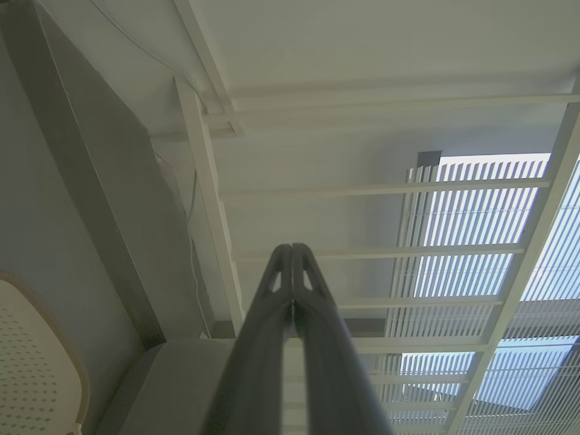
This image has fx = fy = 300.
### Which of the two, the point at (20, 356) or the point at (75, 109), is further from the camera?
That's the point at (75, 109).

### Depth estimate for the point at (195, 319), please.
1082 millimetres.

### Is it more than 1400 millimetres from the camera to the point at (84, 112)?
no

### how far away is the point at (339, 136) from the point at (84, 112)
Approximately 645 millimetres.

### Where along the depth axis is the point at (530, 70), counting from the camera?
Its depth is about 627 millimetres.

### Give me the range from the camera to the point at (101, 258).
Its depth is about 716 millimetres.

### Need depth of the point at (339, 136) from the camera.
The depth is 904 millimetres.

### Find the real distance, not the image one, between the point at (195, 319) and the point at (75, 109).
It's about 781 millimetres.

